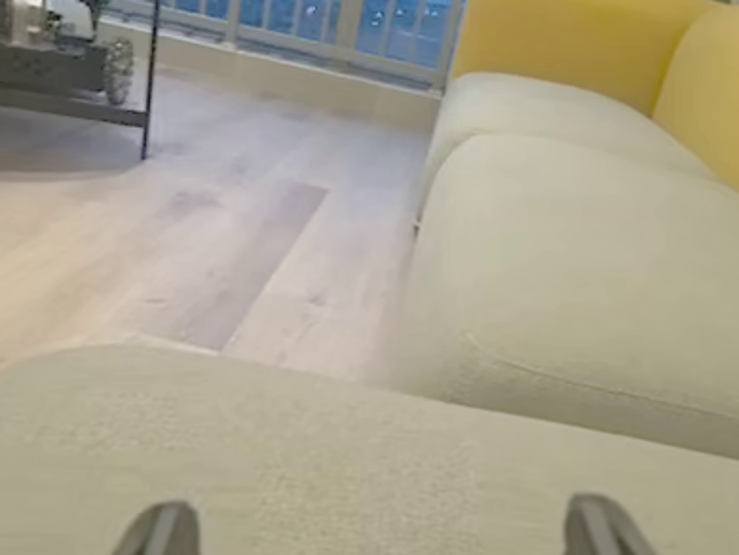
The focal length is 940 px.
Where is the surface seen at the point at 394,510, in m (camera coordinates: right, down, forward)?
(0.010, 0.097, 0.379)

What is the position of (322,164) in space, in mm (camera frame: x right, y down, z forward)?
(-121, -283, 2384)

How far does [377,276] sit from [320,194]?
46.6 cm

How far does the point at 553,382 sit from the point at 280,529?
0.39 metres

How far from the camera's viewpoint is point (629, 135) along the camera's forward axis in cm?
176.4

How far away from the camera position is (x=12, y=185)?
179.1 centimetres

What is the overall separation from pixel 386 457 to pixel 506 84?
187.1cm

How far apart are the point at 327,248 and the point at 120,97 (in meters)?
1.03

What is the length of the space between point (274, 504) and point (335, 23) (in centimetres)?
311.3

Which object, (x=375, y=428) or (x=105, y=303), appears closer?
(x=375, y=428)

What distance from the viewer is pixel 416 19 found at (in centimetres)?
330.5

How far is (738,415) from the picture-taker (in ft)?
2.27

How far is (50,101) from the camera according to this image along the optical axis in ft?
7.11

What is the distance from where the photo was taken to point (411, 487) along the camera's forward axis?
1.310ft

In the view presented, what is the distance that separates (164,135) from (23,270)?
0.97 meters

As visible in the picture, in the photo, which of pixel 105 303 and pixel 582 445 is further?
pixel 105 303

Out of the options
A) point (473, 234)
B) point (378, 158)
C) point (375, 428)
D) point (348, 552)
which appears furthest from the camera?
point (378, 158)

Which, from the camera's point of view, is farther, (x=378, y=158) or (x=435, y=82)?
(x=435, y=82)

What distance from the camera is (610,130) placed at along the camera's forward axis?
5.783ft

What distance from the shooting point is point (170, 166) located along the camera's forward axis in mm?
2130

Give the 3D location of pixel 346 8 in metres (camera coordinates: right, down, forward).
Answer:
(-0.079, -0.919, 3.293)

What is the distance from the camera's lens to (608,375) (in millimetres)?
708

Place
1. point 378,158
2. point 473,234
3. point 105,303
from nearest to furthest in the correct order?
1. point 473,234
2. point 105,303
3. point 378,158
